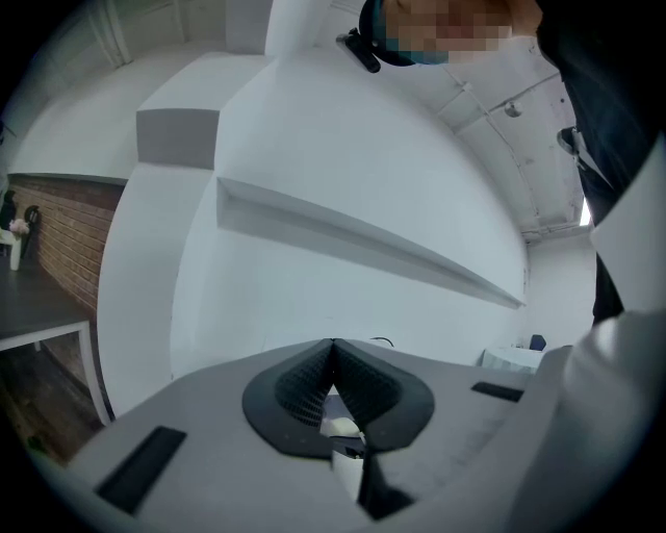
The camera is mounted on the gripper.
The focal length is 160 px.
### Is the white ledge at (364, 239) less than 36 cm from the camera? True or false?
false

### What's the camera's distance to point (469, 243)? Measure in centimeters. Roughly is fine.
89 cm

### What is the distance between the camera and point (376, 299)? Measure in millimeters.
813 mm

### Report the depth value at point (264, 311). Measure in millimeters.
631 mm

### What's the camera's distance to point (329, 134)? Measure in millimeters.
591 mm

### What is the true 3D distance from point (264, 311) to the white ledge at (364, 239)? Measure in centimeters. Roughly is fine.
60 cm

